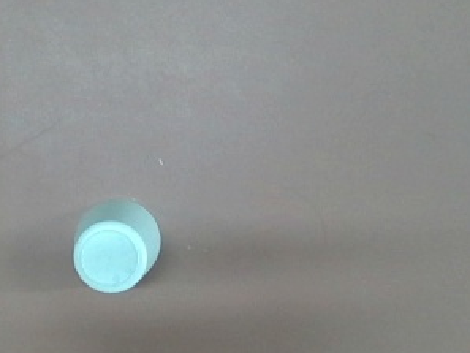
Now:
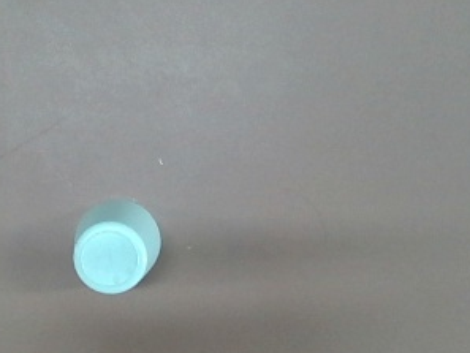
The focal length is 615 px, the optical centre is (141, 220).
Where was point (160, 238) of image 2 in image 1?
[160, 237]
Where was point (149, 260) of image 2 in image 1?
[149, 259]
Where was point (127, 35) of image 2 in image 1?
[127, 35]
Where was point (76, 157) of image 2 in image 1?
[76, 157]
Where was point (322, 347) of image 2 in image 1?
[321, 347]
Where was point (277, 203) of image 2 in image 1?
[277, 203]
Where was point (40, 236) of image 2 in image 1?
[40, 236]
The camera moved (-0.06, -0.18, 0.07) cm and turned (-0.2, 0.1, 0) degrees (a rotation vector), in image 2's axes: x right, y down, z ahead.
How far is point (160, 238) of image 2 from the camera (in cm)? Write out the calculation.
In image 1: (160, 237)
Lens distortion: small
With the camera's turn undone = (160, 237) rotated by (0.2, -0.1, 0) degrees = (159, 235)
Parallax in y = 235 - 238 = -3 px, too small to triangulate
Depth by eye: about 54.8 cm
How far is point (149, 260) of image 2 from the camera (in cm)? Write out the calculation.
In image 1: (149, 259)
Lens distortion: small
With the camera's turn undone = (149, 259) rotated by (0.2, -0.1, 0) degrees = (148, 257)
Parallax in y = 257 - 260 = -3 px, too small to triangulate
Depth by eye: about 48.9 cm
